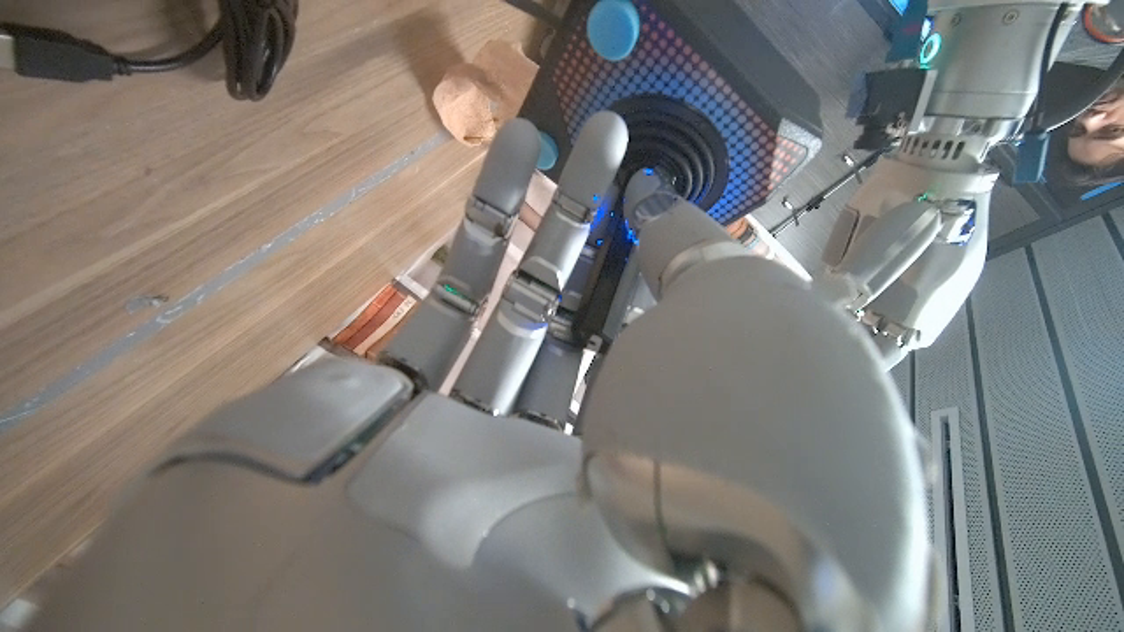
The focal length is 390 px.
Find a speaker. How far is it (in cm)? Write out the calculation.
Pixel: (712, 97)
Edges: (545, 63), (819, 137)
Apparent size = √((819 - 545)² + (137 - 63)²) = 284 px
Physical size ≈ 9.2 cm
Distance from the camera = focal length · physical size / apparent size = 390 · 9.2 / 284 = 12.6 cm
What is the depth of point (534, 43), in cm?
50.8
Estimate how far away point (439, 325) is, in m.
0.106
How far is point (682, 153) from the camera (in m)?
0.134
